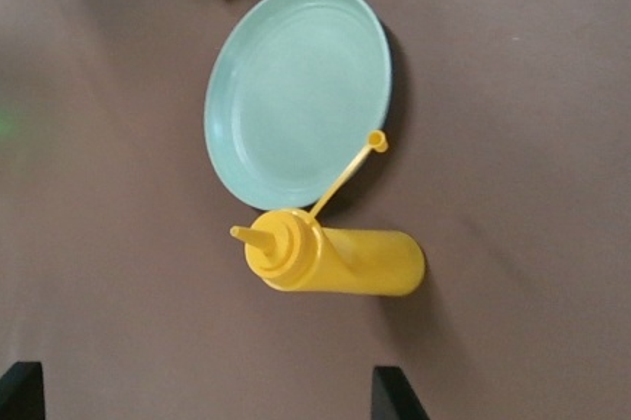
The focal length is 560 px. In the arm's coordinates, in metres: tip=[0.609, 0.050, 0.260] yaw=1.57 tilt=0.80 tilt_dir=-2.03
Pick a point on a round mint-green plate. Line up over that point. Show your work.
Round mint-green plate: pixel (298, 87)
Going straight down, the gripper lands at: (509, 326)
Error right in the picture ≈ -0.156 m
Error up in the picture ≈ 0.199 m
Picture right, in the arm's axes = (cos(yaw), sin(yaw)) = (cos(1.57), sin(1.57)) = (0.001, 1.000)
Picture up, in the arm's axes = (-sin(yaw), cos(yaw)) = (-1.000, 0.001)
Move = error right × picture right + error up × picture up = -0.156 × (0.001, 1.000) + 0.199 × (-1.000, 0.001) = (-0.199, -0.156) m
New position = tip + move = (0.609, 0.050) + (-0.199, -0.156) = (0.410, -0.106) m
Distance to move = √((-0.199)² + (-0.156)²) = 0.253 m
Lined up already (within 0.02 m)? 0.253 ≥ 0.02, so no
